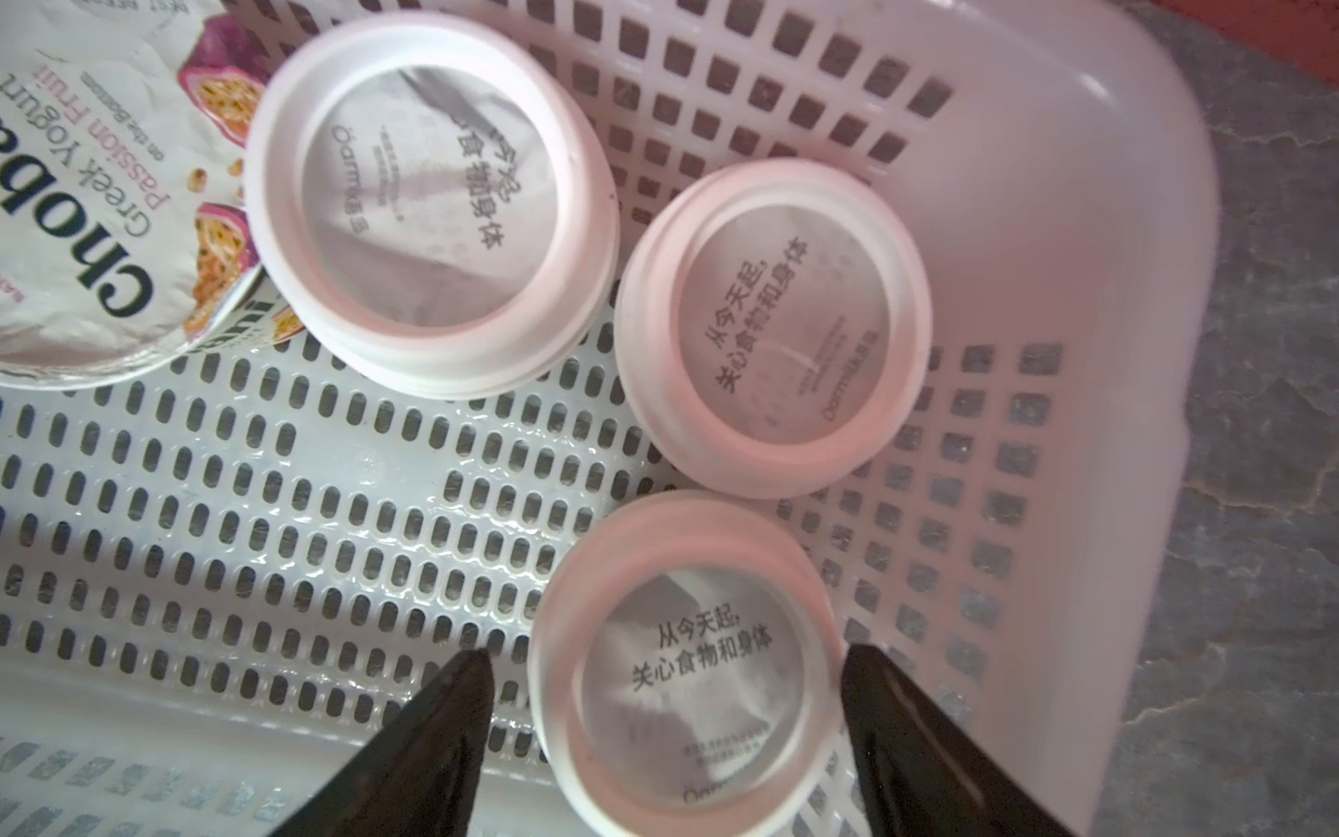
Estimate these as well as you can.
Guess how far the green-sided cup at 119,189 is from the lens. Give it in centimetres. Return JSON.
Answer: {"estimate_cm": 10.6}
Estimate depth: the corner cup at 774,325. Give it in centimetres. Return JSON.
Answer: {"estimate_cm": 10.6}
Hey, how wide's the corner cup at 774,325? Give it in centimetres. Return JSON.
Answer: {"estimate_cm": 6.9}
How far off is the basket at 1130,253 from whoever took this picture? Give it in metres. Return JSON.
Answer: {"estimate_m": 0.090}
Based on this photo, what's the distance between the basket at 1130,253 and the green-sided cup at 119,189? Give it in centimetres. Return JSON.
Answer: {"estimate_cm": 21.4}
